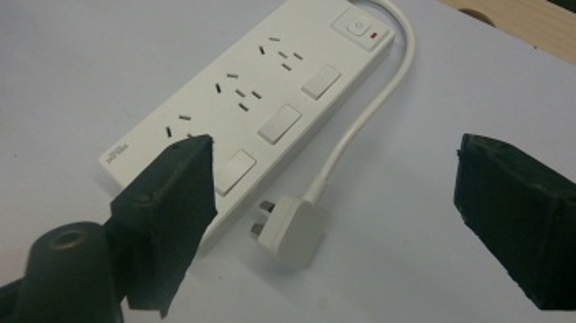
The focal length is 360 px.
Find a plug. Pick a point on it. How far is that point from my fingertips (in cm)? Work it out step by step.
Where the fingertips would meet: at (330, 155), depth ≈ 11.2 cm
Plug: at (288, 234), depth ≈ 19.2 cm
Forward = object depth − fingertip depth = 19.2 − 11.2 = 8.0 cm
Right of the fingertips ≈ -1.6 cm
Down from the fingertips ≈ 4.7 cm
Distance = √(forward² + right² + down²) = √(8.0² + (-1.6)² + 4.7²) = 9.4 cm
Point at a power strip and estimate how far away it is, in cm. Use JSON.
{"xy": [265, 96], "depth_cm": 24.2}
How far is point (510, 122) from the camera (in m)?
0.270
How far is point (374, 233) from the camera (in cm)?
22.8
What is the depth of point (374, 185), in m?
0.243
